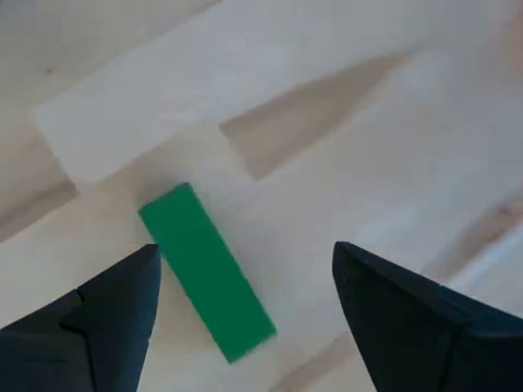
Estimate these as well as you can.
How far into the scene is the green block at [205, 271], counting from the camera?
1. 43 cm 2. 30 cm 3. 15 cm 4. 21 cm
3.

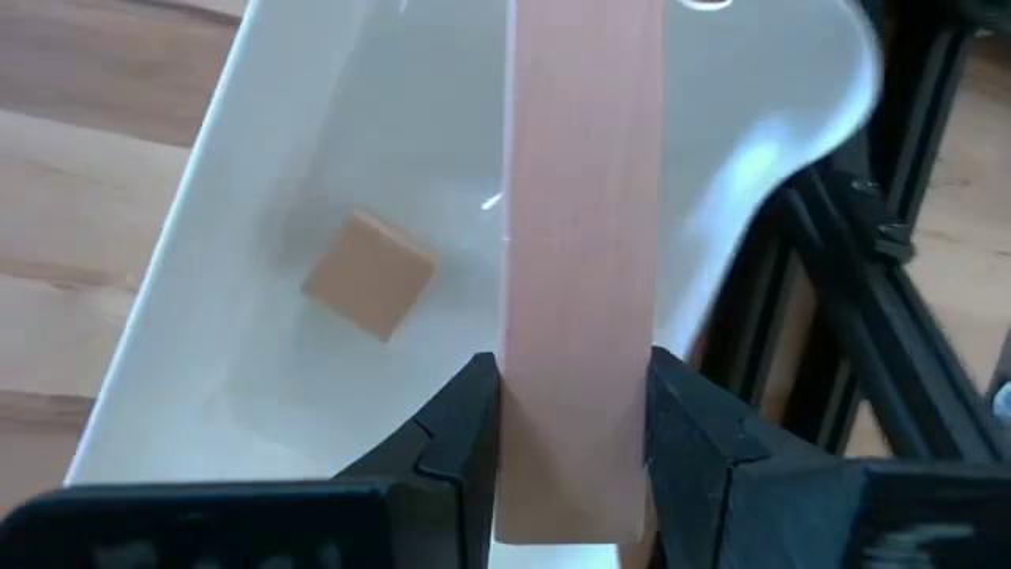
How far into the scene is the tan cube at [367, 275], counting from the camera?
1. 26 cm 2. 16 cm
2.

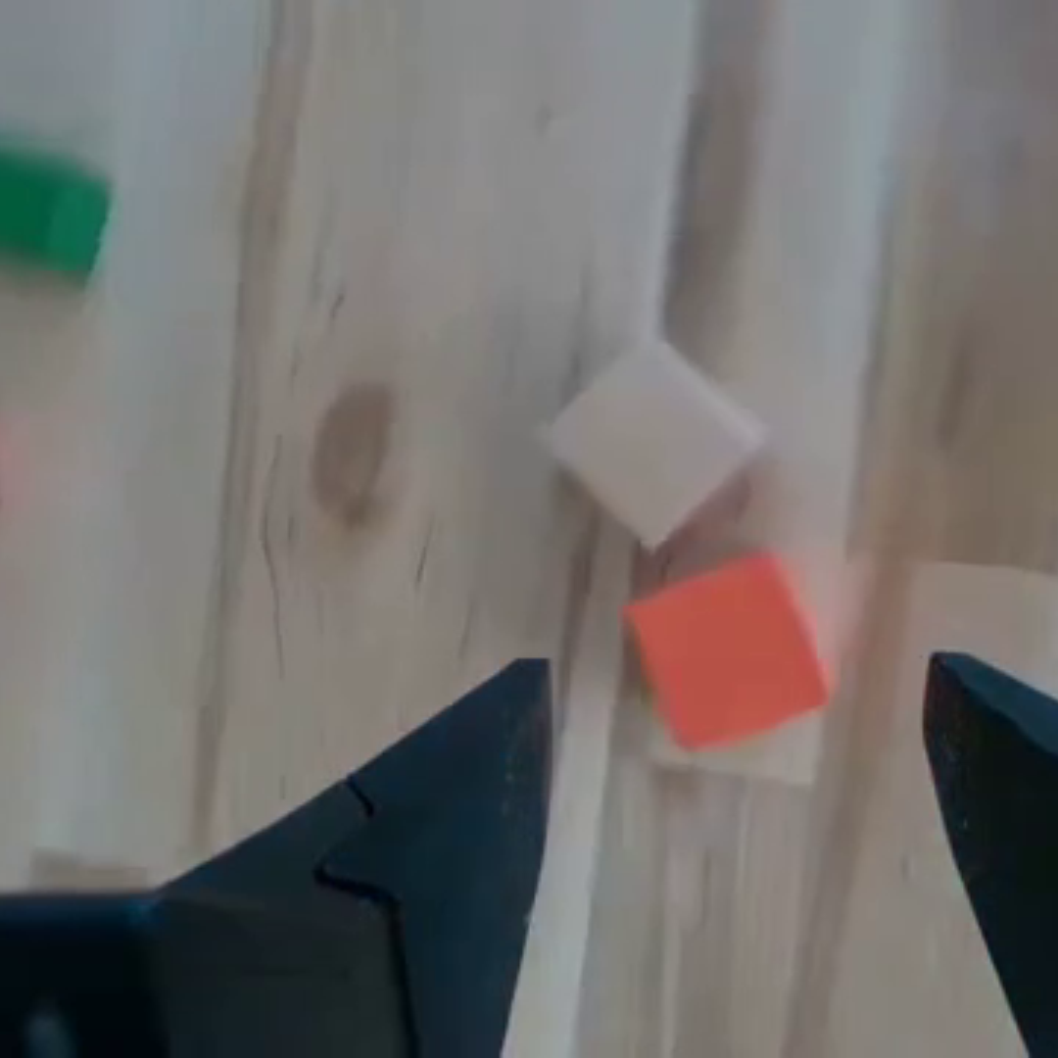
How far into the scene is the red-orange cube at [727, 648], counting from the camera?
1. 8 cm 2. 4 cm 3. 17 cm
3.

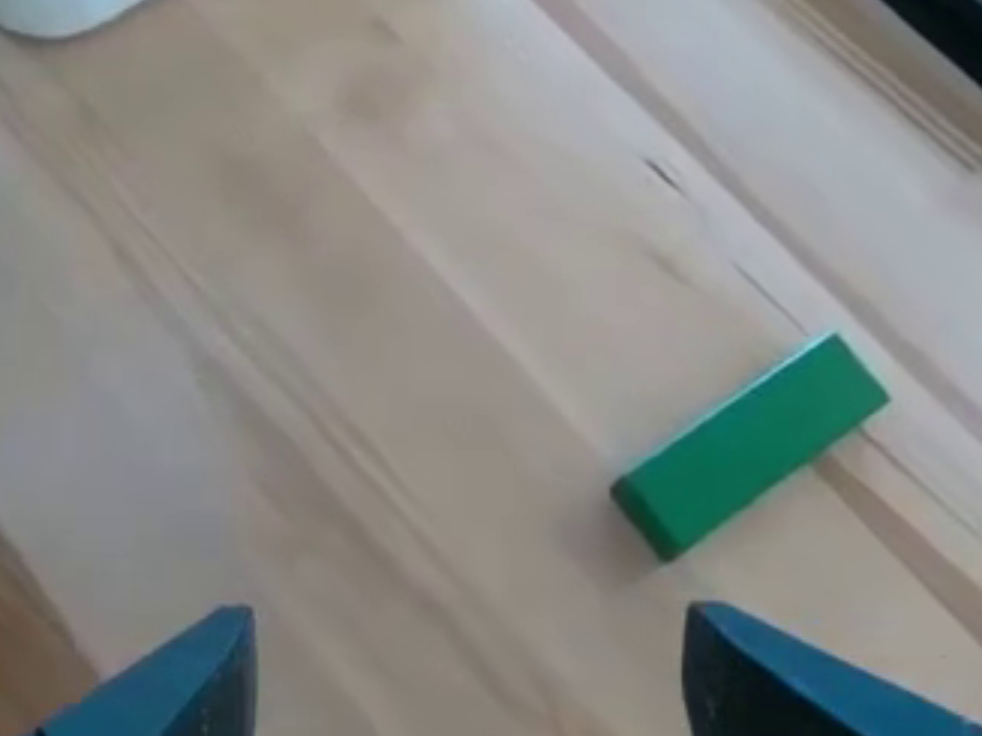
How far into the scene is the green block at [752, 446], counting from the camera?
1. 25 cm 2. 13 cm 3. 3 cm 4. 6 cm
1.

